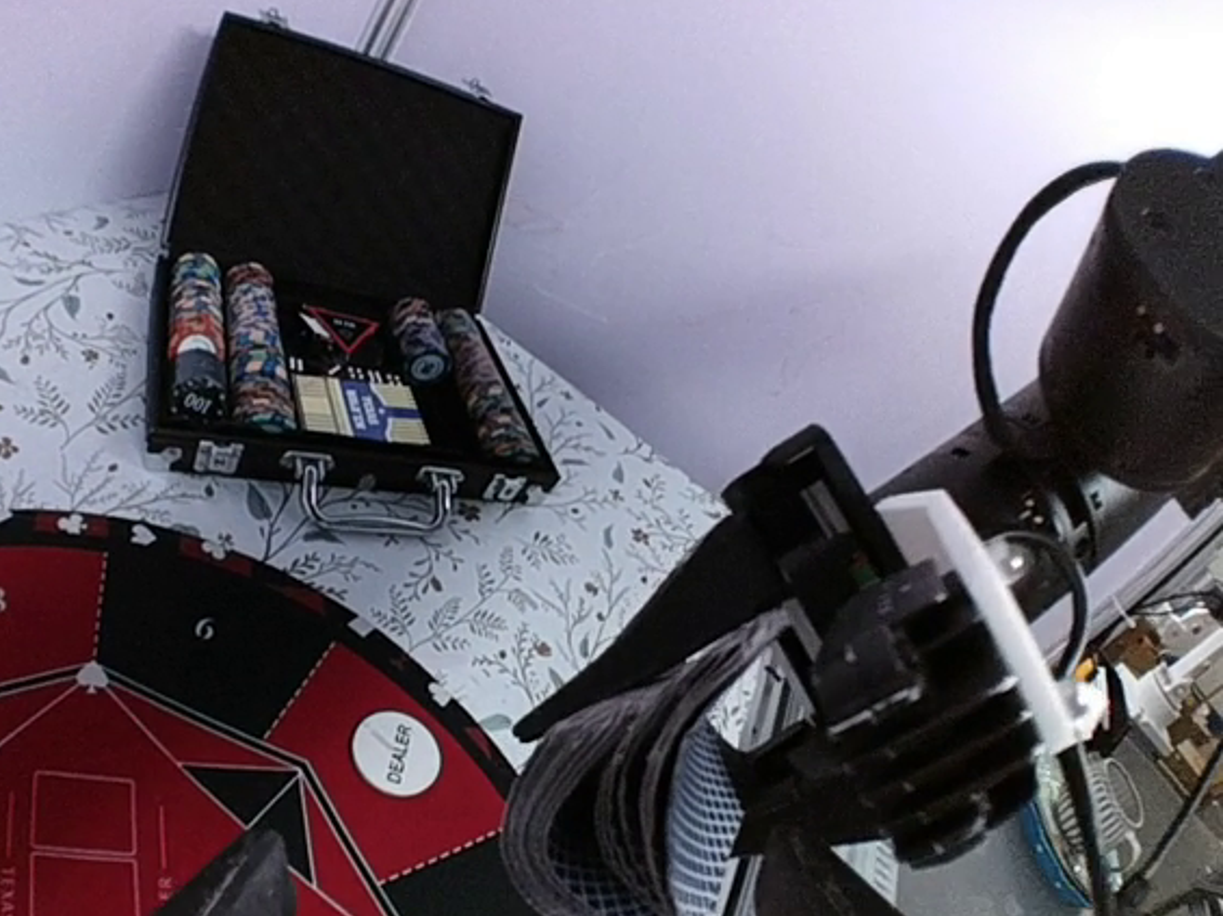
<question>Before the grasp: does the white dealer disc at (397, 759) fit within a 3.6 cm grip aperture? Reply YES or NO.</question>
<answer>NO</answer>
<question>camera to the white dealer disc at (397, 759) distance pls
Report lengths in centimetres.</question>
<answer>about 35.6 cm</answer>
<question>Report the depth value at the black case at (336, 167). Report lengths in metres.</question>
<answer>about 0.564 m</answer>
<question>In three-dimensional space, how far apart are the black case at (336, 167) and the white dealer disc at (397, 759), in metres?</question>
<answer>about 0.470 m</answer>
